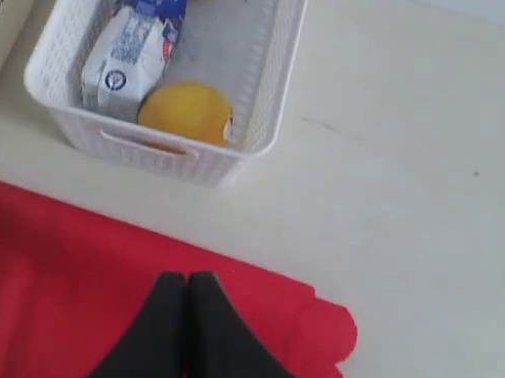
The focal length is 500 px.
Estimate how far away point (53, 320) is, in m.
0.322
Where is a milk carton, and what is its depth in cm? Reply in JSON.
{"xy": [132, 40], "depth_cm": 33.9}
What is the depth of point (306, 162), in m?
0.378
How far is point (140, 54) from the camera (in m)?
0.337
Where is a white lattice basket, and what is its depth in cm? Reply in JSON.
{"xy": [166, 153], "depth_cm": 31.4}
